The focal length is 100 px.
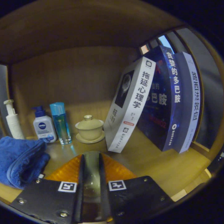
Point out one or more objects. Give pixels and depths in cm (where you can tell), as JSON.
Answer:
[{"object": "white pump bottle", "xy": [13, 121], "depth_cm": 19.3}, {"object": "white book", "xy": [131, 105], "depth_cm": 19.6}, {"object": "wooden countertop", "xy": [157, 165], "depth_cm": 16.6}, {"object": "pale lidded tea cup", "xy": [89, 128], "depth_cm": 24.7}, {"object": "tall blue clear bottle", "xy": [60, 123]}, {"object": "folded blue towel", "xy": [14, 161], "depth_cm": 8.5}]

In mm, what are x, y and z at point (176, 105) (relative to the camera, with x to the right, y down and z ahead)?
(130, -16, 174)

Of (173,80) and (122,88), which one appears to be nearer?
(173,80)

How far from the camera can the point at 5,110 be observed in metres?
0.195

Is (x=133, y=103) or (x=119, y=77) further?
(x=119, y=77)

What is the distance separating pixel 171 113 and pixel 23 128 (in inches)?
18.95

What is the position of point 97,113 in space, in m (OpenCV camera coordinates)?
(-0.050, 0.006, 0.353)

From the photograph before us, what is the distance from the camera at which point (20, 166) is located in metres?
0.083

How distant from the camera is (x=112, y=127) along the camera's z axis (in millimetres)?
249

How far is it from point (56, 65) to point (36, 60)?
93 mm

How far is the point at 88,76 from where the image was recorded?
1.052 feet

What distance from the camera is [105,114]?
36.2 cm

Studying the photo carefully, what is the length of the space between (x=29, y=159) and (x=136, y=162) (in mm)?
208

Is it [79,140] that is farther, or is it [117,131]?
[79,140]

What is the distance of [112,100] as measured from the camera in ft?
1.180

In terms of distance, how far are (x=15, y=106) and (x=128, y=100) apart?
39.8cm

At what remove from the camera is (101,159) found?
119mm

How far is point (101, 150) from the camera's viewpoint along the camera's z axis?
9.25 inches
